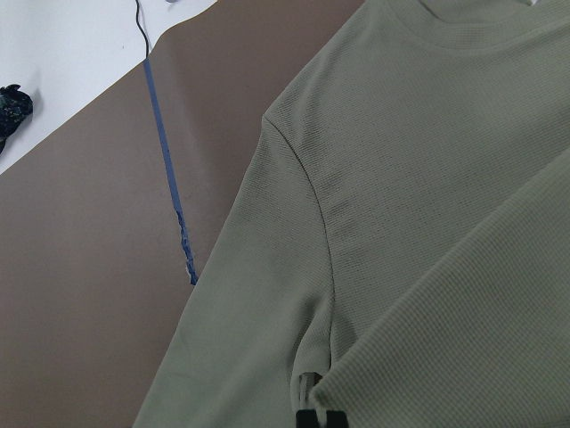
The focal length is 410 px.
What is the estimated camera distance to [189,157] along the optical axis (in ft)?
1.434

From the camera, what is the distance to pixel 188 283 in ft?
1.363

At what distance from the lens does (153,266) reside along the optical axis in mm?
443

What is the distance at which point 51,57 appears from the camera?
0.802 m

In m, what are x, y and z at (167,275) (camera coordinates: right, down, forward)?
(-0.124, 0.065, 0.431)

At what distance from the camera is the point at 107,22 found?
72.4 cm

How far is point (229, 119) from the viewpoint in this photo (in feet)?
1.366

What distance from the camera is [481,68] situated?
11.85 inches

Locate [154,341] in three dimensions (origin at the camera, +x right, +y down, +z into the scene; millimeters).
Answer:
(-137, 133, 428)

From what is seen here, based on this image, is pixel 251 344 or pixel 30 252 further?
pixel 30 252

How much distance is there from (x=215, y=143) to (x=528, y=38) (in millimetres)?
282

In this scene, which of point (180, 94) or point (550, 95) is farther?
point (180, 94)

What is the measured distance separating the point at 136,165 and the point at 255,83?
175mm

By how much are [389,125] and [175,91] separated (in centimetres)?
25.3

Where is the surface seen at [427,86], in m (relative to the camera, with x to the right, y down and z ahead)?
(0.109, -0.098, 0.319)

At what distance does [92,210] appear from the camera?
50.8cm

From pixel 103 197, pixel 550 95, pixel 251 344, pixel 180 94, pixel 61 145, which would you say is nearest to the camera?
pixel 550 95

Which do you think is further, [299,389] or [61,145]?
[61,145]

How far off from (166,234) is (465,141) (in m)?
0.302

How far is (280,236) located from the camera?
14.47 inches

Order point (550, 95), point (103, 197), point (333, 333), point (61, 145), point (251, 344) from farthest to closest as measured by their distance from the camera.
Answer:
point (61, 145), point (103, 197), point (251, 344), point (333, 333), point (550, 95)

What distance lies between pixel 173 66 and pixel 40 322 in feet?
1.207

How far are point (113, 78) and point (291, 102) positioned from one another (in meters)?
0.448
